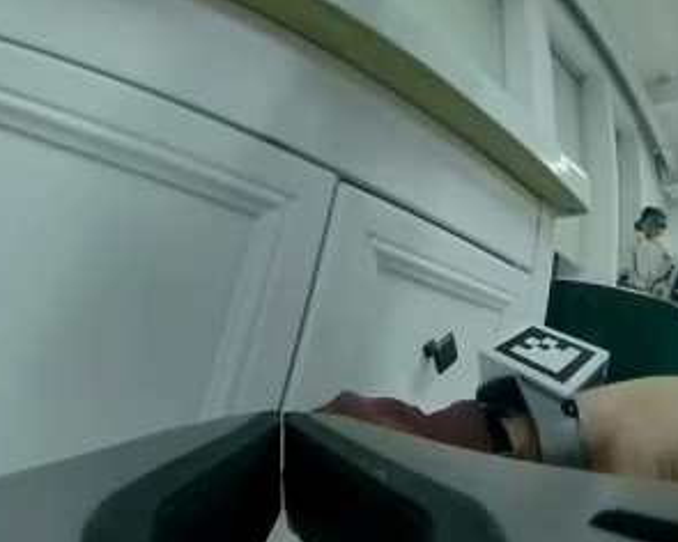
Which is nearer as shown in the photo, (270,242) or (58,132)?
(58,132)

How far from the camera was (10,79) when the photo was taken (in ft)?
0.387

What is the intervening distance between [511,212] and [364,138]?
0.673 feet

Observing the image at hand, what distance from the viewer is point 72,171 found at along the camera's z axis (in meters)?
0.145

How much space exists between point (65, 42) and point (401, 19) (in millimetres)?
226

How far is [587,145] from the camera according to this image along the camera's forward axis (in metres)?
2.103

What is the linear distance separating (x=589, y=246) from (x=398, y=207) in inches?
89.31

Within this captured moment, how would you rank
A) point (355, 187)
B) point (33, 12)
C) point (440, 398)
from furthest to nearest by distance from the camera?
point (440, 398) → point (355, 187) → point (33, 12)

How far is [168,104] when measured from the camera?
0.170m

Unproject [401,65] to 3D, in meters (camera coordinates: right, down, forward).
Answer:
(0.051, -0.152, 0.237)

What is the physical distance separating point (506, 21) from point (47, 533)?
226.3 centimetres

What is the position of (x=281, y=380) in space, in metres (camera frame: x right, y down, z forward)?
(-0.036, 0.071, 0.218)

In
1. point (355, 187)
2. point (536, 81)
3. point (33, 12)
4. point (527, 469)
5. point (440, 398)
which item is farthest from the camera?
point (536, 81)

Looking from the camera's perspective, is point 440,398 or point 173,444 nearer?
point 173,444

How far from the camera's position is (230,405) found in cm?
19.8

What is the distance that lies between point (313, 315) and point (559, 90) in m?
2.595

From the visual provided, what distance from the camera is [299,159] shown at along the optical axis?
219 millimetres

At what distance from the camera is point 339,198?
23.6 cm

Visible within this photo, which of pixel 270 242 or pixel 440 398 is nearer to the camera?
pixel 270 242

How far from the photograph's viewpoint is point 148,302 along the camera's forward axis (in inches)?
6.75

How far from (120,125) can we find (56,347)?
0.128 metres

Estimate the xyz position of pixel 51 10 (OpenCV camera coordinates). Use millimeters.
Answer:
(-159, -153, 125)

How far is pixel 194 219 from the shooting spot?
185 mm
